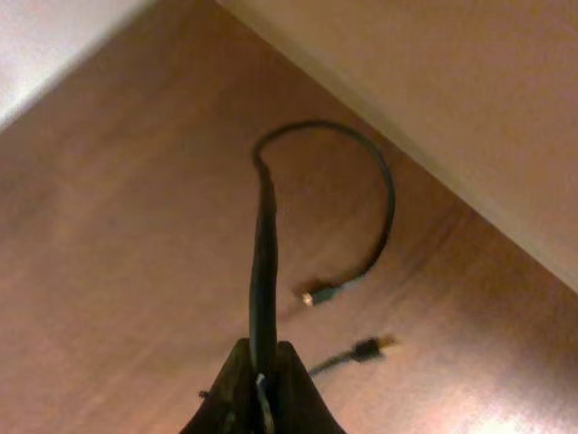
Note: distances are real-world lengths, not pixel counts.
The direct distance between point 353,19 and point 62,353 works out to 41.1 cm.
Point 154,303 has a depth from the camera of 37.7 cm.
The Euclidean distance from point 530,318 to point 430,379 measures 11.0 cm.
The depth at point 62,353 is 36.4 cm.
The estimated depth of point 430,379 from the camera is 35.7 cm.
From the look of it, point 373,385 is 35.6 cm from the camera.
